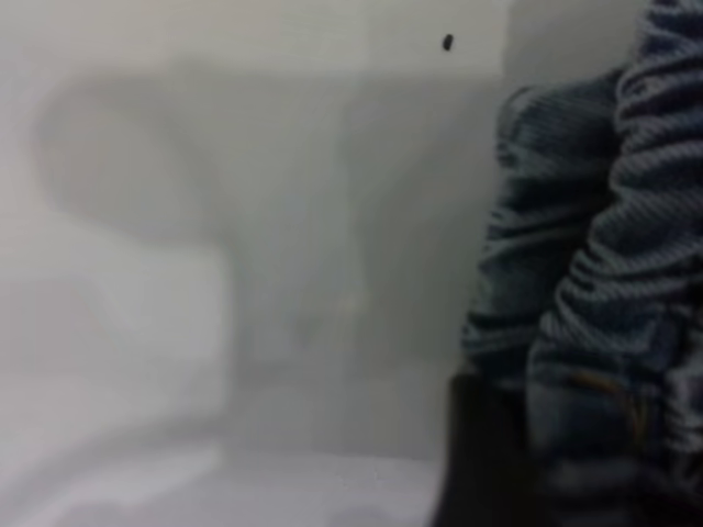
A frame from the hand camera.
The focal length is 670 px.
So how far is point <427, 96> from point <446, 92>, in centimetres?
0.4cm.
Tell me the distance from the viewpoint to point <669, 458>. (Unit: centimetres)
11.8cm.
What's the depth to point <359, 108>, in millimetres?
131mm.
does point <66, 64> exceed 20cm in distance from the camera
No.
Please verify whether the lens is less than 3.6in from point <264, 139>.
No.
